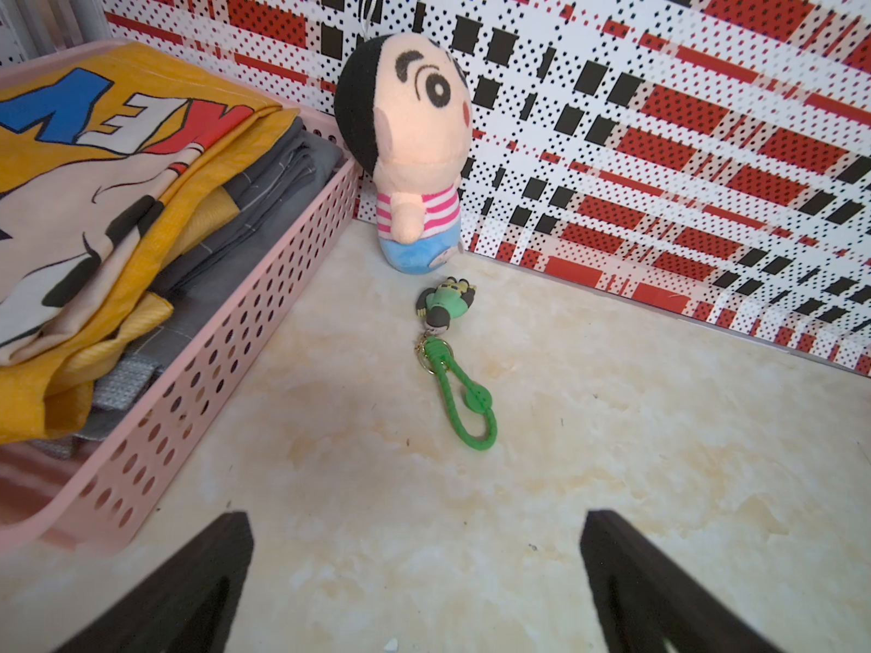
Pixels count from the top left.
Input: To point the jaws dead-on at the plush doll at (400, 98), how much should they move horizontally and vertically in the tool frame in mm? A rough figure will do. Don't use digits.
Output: Ten millimetres left, then one hundred two millimetres up
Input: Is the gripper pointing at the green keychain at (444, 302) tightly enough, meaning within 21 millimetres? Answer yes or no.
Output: No
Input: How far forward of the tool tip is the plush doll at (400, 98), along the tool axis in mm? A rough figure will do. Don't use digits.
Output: Two hundred sixteen millimetres
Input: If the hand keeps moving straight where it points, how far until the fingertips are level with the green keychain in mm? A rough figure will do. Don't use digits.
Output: Two hundred thirty millimetres
